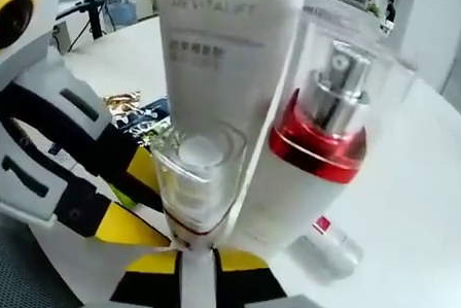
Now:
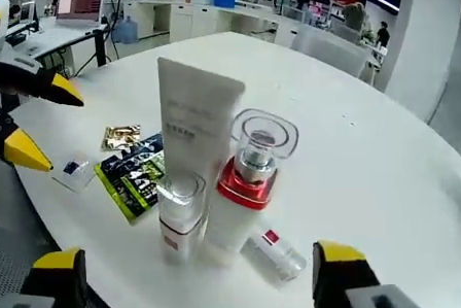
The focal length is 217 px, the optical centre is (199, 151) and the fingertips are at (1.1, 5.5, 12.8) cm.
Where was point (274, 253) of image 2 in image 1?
[325, 243]
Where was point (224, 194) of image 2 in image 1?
[282, 153]
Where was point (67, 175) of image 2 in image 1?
[52, 157]
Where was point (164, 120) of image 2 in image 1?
[166, 40]
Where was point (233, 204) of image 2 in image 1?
[296, 171]
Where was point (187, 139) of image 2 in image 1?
[210, 61]
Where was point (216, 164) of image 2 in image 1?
[264, 103]
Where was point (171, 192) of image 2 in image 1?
[181, 159]
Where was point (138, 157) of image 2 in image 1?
[137, 127]
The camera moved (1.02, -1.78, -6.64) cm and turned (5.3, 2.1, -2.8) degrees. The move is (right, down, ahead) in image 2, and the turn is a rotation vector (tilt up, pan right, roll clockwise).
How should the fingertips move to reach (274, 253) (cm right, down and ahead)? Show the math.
Same point in image 1: (325, 243)
Lens distortion: too large to triangulate
Depth by eye ~ 19.7 cm
Right of the camera ~ 7.7 cm
Down from the camera ~ 10.5 cm
Offset = (right, down, depth) - fingertips = (7.7, 10.5, 19.7) - (1.1, 5.5, 12.8) = (6.6, 5.0, 6.9) cm
Would the fingertips close on that exact spot? no
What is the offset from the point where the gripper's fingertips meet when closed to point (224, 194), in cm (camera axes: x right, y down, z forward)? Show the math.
Same point in image 1: (282, 153)
Lens distortion: small
Corrected for the turn = (282, 153) rotated by (-5.3, -2.1, 2.8) degrees = (273, 177)
Parallax in x = 273 - 224 = 49 px
Pixels from centre = 273 - 199 = 74 px
Depth = (focal length * move right - pixels from centre * move ahead) / parallax = (217 * 1.02 - 74 * (-6.64)) / 49 = (221.34 - (-491.36)) / 49 = 712.7 / 49 = 14.5 cm
Right of the camera = (x - centre x) * depth / focal length = (224 - 199) * 14.5 / 217 = 1.7 cm
Down from the camera = (y - centre y) * depth / focal length = (194 - 151) * 14.5 / 217 = 2.9 cm
Offset = (right, down, depth) - fingertips = (1.7, 2.9, 14.5) - (1.1, 5.5, 12.8) = (0.6, -2.6, 1.7) cm
Would the fingertips close on that exact spot? no
